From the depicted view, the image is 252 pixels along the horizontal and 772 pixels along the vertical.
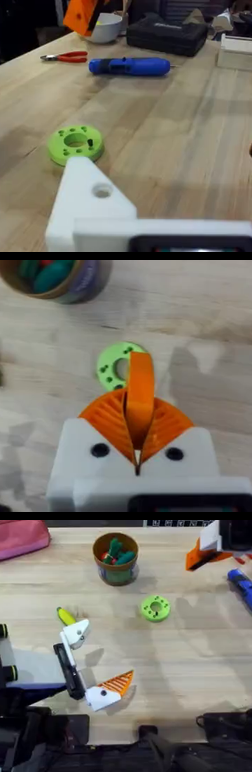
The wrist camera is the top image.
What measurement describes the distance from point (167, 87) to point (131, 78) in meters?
0.097

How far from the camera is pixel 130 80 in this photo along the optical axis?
650 mm

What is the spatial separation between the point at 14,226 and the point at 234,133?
0.389 m

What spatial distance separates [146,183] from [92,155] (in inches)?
3.70

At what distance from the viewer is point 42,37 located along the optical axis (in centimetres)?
208.0

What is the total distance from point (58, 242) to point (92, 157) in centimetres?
29.6

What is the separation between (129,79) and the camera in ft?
2.145

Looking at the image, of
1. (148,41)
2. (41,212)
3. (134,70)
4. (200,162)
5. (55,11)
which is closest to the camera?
(41,212)

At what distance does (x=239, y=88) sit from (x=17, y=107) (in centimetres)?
50.9

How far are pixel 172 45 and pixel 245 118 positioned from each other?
0.365m

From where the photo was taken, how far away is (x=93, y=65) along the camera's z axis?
25.67 inches

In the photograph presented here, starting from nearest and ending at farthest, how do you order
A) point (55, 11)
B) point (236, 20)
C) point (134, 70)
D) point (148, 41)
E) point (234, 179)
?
point (234, 179) < point (134, 70) < point (148, 41) < point (236, 20) < point (55, 11)

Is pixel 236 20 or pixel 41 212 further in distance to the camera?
pixel 236 20

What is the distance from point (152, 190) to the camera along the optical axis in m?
0.364

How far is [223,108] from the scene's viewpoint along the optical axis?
1.782ft

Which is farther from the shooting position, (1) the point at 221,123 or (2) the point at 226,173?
(1) the point at 221,123

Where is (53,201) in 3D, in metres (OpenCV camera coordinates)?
(-0.098, 0.102, 0.349)

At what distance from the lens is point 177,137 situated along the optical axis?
46.1cm

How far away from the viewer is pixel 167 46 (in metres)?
0.790

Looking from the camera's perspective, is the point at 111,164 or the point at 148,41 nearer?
the point at 111,164

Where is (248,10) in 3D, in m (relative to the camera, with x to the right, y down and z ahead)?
(0.831, -0.782, 1.717)

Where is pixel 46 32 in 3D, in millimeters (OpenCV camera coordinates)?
(-638, -747, 2090)

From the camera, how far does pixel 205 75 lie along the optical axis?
67.8cm
